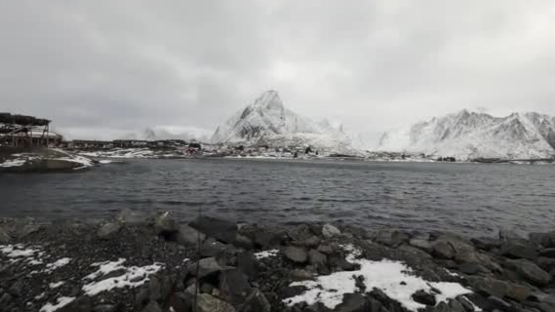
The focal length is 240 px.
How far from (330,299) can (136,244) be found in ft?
25.5

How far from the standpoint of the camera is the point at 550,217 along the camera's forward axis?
21897 millimetres

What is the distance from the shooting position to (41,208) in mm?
19669

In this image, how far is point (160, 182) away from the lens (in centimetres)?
3857

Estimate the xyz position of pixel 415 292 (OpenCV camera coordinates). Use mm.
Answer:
(4135, 4126, 7193)

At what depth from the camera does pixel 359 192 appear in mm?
34850

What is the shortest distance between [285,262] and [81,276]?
6668mm

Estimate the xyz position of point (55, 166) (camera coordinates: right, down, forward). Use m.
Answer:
(-42.50, 2.06, 47.47)

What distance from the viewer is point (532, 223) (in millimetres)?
19879

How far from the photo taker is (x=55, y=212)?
1872 centimetres

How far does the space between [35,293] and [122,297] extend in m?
2.54

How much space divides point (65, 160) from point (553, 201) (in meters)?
81.0

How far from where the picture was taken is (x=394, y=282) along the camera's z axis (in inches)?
307

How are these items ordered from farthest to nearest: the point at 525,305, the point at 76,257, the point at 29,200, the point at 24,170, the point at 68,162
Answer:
the point at 68,162 > the point at 24,170 > the point at 29,200 > the point at 76,257 > the point at 525,305

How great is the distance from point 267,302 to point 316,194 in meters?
26.2

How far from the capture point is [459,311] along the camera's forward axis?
633cm

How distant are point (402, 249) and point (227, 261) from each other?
26.1ft

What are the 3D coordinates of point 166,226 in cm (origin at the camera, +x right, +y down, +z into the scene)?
(-530, 340, 1172)

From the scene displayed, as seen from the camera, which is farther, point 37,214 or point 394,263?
point 37,214

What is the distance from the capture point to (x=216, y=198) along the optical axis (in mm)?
27090

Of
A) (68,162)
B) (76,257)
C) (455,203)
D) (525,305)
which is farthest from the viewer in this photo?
(68,162)

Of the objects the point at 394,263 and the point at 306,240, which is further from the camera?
the point at 306,240
